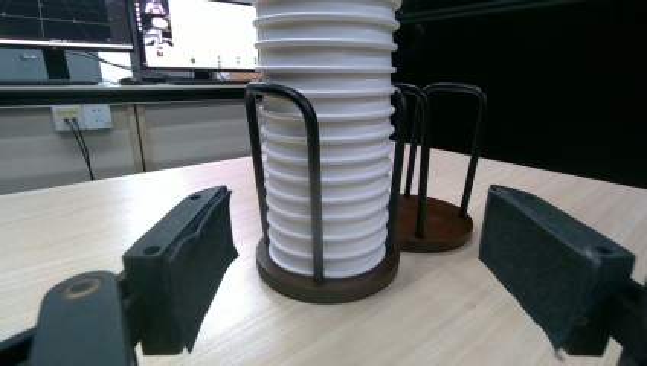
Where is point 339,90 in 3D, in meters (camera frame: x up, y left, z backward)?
(0.049, -0.008, -0.174)

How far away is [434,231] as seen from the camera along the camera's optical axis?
28.2 centimetres

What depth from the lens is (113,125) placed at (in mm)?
1262

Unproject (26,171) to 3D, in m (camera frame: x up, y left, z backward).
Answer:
(0.041, 1.032, -1.141)

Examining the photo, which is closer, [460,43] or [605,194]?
[605,194]

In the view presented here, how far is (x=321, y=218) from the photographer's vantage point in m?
0.19

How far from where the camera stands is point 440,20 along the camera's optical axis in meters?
1.02

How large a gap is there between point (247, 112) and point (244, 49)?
1770 millimetres

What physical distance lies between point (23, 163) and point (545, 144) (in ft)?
5.27

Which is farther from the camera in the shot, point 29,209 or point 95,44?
point 95,44

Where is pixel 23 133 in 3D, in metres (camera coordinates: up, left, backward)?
(0.169, 1.016, -1.112)

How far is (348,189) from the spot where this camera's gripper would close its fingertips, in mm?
82

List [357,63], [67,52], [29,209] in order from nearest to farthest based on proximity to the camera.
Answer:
[357,63], [29,209], [67,52]

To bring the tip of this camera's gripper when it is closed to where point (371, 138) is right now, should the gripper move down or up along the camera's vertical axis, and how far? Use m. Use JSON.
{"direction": "up", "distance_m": 0.033}

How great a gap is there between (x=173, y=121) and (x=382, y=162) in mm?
1401

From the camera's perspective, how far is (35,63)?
142.3cm

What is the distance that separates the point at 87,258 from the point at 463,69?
3.307 ft

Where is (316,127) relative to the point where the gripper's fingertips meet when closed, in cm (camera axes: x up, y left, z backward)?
(3.6, 1.3, -5.6)

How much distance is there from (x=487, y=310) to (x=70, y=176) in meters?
1.46

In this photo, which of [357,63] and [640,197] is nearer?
[357,63]

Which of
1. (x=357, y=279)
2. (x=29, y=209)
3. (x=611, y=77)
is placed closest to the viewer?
(x=357, y=279)

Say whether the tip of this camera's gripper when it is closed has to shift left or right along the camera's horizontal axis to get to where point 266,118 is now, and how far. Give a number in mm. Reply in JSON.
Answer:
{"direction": "left", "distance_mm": 44}

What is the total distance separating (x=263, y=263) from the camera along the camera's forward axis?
23.1 cm

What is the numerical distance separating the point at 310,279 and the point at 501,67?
887mm

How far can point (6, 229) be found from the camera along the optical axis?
0.981 feet

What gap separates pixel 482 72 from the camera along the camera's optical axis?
913 mm

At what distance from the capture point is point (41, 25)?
1321 mm
